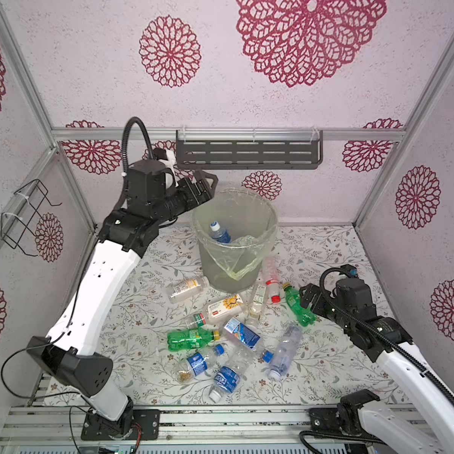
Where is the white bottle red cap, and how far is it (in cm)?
(270, 263), 103.9 cm
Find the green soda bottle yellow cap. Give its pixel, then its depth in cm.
(196, 337), 85.3 cm
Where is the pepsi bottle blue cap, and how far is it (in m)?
(196, 364), 0.805 m
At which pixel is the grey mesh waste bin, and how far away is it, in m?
(212, 276), 1.001 m
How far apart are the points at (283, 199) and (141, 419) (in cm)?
94.1
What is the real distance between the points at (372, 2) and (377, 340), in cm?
81.3
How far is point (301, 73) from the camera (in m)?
0.82
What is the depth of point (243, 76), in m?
0.83
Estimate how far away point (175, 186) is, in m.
0.61
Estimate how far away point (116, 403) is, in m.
0.62
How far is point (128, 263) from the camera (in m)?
0.48
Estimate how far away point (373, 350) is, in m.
0.53
